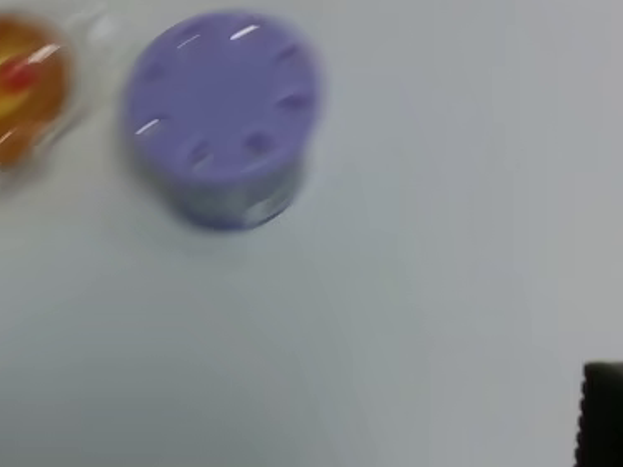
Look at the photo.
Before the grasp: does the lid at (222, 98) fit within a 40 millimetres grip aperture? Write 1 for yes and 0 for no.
0
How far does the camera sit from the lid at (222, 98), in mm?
379 millimetres
